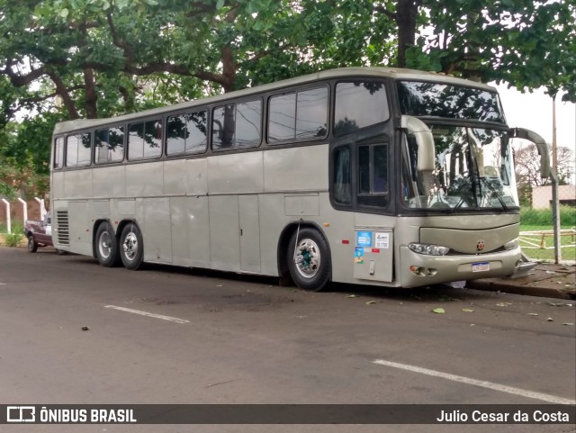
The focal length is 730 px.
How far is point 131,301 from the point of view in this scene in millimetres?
11969

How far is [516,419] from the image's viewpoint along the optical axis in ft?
17.6

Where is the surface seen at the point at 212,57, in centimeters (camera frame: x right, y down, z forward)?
(-204, -432, 1988)

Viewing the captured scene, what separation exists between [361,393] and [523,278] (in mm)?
7524

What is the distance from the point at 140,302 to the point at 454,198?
5205 mm

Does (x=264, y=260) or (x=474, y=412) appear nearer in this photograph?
(x=474, y=412)

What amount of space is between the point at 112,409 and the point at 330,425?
1.80 metres

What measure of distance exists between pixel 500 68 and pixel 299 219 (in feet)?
16.5

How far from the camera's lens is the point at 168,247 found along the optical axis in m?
16.4

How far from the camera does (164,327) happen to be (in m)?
9.38

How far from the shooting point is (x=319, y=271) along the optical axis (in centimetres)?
1252

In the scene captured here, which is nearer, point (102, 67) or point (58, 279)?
point (58, 279)

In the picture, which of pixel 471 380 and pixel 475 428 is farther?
pixel 471 380

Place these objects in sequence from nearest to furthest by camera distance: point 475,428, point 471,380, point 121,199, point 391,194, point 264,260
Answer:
1. point 475,428
2. point 471,380
3. point 391,194
4. point 264,260
5. point 121,199

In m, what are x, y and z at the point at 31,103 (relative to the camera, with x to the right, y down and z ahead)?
(-8.53, -3.74, 24.31)

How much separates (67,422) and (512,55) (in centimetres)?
1121

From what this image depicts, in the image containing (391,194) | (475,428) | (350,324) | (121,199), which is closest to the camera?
(475,428)

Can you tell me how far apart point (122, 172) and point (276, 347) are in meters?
10.8

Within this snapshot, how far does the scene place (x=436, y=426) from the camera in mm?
5250

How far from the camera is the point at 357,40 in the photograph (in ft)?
58.2

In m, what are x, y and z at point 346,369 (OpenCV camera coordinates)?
(0.56, 1.45, 6.92)

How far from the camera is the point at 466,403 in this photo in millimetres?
5715

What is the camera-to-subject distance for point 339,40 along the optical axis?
19.0 metres
